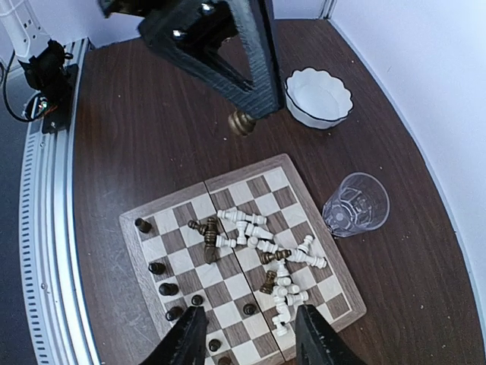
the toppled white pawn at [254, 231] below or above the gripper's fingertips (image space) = above
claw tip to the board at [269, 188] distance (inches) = 12
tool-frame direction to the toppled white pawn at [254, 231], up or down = down
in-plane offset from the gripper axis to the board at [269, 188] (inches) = 1 to the right, then 3 down
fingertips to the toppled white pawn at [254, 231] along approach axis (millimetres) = 229
